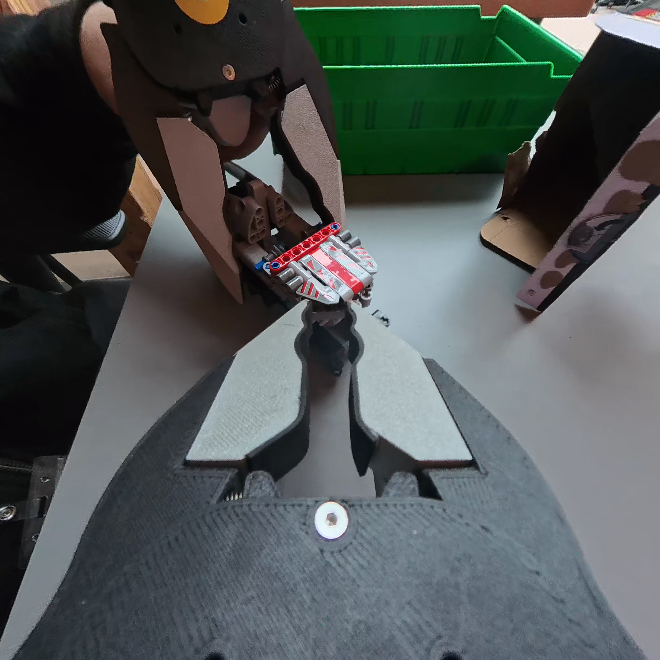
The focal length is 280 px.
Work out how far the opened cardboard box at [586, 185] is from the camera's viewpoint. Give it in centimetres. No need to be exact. I'd estimate 29 centimetres.
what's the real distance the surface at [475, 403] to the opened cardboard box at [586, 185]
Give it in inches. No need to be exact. Looks like 14 inches.
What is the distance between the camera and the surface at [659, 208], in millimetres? Looks like 303 millimetres.
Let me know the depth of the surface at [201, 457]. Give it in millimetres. Estimated at 64 millimetres.
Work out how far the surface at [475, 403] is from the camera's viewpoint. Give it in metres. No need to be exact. 0.08 metres, roughly.
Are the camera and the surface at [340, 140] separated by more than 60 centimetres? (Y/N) N
